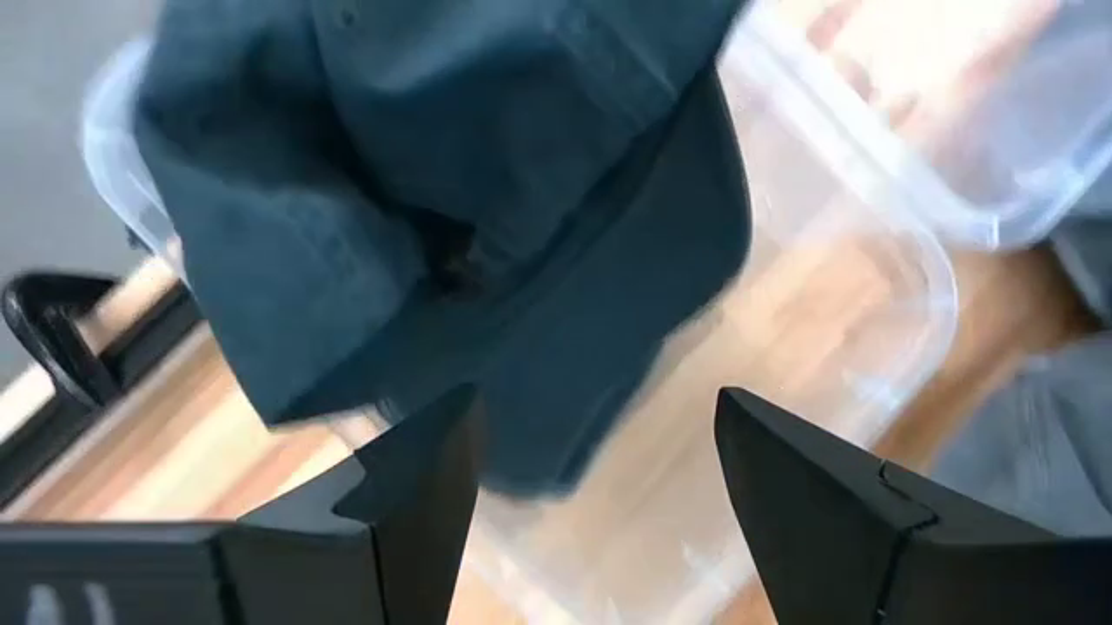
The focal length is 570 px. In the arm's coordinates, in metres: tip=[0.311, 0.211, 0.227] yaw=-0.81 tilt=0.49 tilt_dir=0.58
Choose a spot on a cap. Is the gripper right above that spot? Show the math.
Cap: pixel (450, 207)
Going straight down, the gripper lands at: (554, 405)
Offset right in the picture: about -0.041 m
Offset up in the picture: about 0.068 m
Picture right, in the arm's axes = (cos(yaw), sin(yaw)) = (cos(-0.81), sin(-0.81)) = (0.689, -0.724)
Picture up, in the arm's axes = (-sin(yaw), cos(yaw)) = (0.724, 0.689)
Move = offset right * picture right + offset up * picture up = -0.041 * (0.689, -0.724) + 0.068 * (0.724, 0.689) = (0.021, 0.077) m
Goal = tip + move = (0.311, 0.211) + (0.021, 0.077) = (0.332, 0.288) m
Length of the move = sqrt(0.021^2 + 0.077^2) = 0.080 m
Lined up (within 0.02 m)? 0.080 >= 0.02, so no
